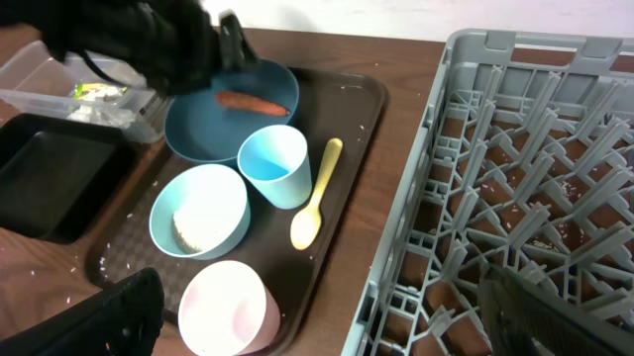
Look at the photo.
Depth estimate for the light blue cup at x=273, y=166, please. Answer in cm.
About 39.3 cm.

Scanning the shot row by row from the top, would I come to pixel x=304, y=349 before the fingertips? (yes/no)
No.

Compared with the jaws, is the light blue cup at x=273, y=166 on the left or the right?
Left, judging by the image.

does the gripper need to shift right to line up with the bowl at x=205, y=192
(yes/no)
No

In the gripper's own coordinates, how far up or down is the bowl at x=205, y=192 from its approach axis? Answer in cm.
The TCP, moving up or down in gripper coordinates to center on the bowl at x=205, y=192, needs to go 11.8 cm down.

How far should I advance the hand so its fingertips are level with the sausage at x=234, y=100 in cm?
Roughly 42.3 cm ahead of the tips.

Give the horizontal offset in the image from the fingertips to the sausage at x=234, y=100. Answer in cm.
Roughly 12.5 cm to the left for the sausage at x=234, y=100.

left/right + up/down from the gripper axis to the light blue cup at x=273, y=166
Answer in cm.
To center the light blue cup at x=273, y=166 on the tool axis, the gripper moves 5.1 cm to the left and 8.1 cm down.

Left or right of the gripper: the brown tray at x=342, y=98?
I'm going with right.

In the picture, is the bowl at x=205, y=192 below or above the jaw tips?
In the picture, the bowl at x=205, y=192 is above the jaw tips.

